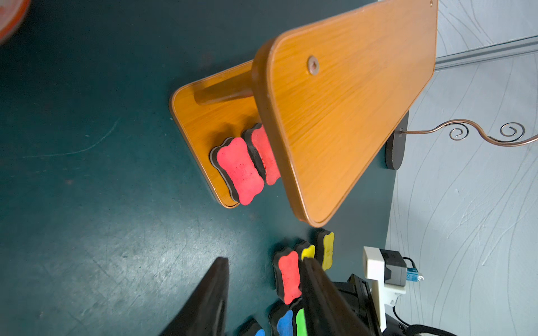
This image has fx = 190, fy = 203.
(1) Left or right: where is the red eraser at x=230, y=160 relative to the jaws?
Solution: left
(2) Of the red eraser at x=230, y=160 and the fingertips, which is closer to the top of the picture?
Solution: the red eraser at x=230, y=160
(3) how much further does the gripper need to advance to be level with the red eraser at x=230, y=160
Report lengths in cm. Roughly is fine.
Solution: 11 centimeters
